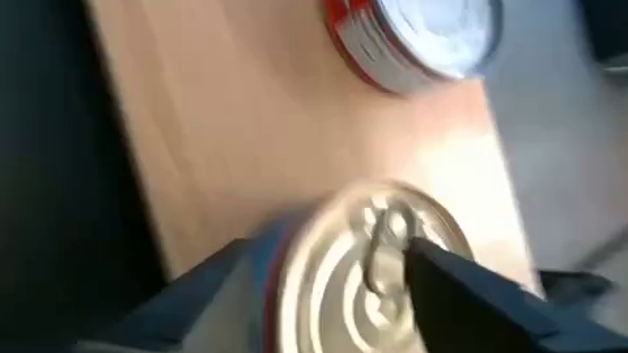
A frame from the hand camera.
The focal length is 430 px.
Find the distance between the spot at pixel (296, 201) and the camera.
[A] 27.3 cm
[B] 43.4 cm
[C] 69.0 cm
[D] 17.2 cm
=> [D] 17.2 cm
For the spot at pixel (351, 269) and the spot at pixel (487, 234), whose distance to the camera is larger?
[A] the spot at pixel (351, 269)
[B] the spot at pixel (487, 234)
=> [B] the spot at pixel (487, 234)
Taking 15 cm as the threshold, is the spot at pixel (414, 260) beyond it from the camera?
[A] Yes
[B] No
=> [B] No
